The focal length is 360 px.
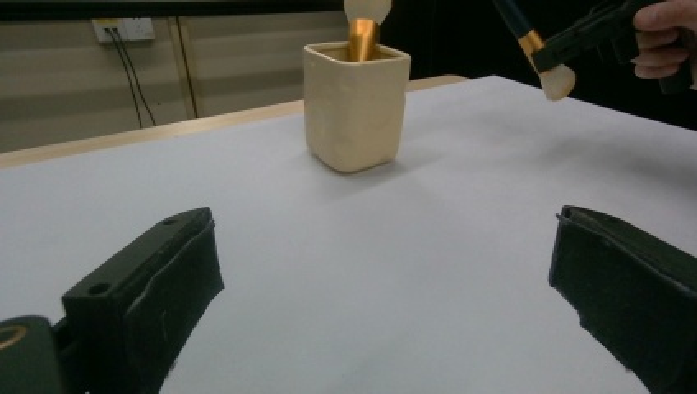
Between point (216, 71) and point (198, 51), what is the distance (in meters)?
0.10

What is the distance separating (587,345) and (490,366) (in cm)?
6.3

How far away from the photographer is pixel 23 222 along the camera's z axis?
0.897ft

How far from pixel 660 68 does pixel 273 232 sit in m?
0.40

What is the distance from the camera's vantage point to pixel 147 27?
3.961 ft

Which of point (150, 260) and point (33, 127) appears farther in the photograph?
point (33, 127)

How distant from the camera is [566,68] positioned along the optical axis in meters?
0.36

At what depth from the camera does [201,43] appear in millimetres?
1368

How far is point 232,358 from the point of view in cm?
18.9

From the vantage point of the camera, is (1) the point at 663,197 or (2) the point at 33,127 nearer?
(1) the point at 663,197

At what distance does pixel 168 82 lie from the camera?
1.35 metres

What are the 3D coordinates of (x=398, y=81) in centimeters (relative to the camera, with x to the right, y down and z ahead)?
(4.5, -10.5, 32.4)

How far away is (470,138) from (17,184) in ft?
1.54

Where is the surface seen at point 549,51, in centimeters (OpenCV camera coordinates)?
(19.8, -14.3, 34.9)

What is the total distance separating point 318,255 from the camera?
0.26 metres

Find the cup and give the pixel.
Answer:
(355, 104)

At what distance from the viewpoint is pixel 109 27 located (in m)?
1.15

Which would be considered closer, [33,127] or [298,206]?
[298,206]
